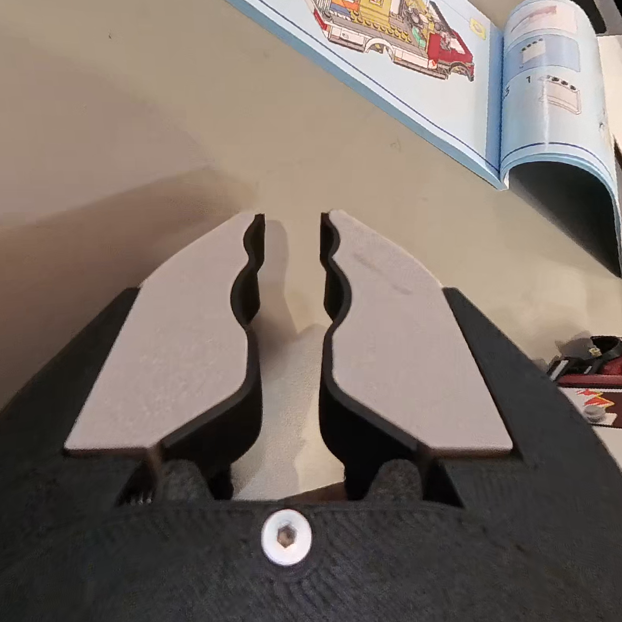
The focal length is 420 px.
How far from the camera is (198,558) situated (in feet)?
0.173

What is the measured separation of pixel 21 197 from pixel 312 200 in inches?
4.03

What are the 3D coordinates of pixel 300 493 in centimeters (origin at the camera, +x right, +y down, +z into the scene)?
(-0.4, 5.9, 15.3)

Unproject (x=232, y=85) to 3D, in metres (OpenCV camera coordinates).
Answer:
(-0.032, -0.091, 0.157)

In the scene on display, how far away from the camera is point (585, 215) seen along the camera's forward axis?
0.299 meters

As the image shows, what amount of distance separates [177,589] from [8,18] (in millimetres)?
159

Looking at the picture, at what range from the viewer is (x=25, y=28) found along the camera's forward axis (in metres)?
0.119

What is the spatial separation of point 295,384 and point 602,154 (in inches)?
8.05

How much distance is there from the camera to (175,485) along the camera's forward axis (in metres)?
0.062

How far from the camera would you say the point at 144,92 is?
13.8cm

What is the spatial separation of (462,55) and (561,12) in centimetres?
6.8

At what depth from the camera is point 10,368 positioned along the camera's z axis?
0.365 feet

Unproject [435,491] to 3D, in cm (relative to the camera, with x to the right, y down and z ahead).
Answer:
(1.8, 2.6, 6.8)

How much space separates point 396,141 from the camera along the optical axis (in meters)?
0.205

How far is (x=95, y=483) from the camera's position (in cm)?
6.3

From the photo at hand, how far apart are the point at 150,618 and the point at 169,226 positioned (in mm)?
112

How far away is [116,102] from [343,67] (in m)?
0.108

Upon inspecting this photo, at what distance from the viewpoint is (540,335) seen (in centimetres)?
24.5
